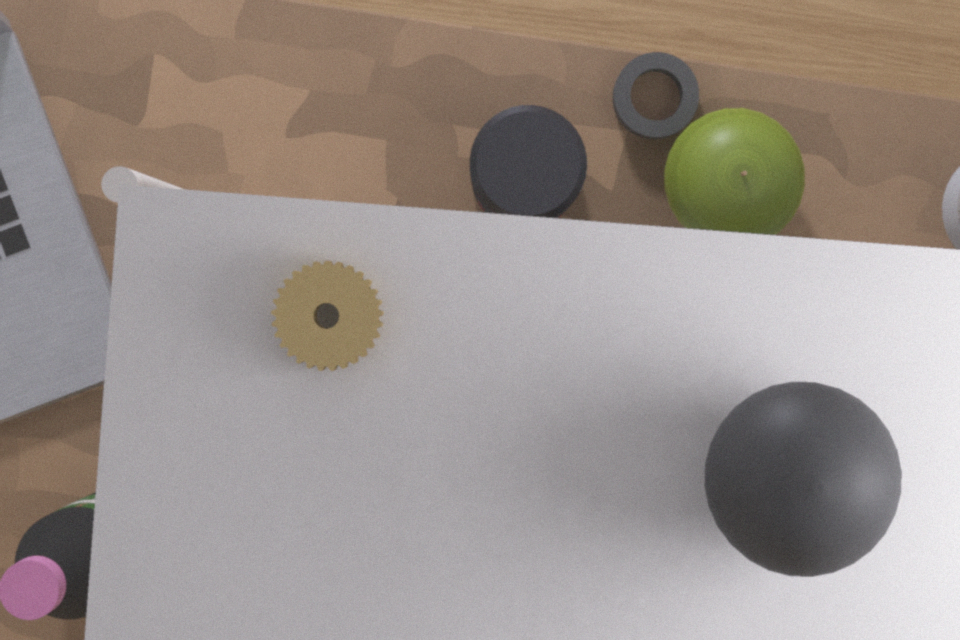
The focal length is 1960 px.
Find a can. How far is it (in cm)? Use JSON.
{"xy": [527, 163], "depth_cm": 109.1}
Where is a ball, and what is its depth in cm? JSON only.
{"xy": [803, 479], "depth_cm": 63.7}
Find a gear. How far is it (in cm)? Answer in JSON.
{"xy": [305, 308], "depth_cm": 69.0}
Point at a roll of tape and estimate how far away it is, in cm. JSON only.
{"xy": [676, 75], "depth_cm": 119.3}
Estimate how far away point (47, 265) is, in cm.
120.3
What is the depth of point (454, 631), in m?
0.705
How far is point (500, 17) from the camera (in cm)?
212.9
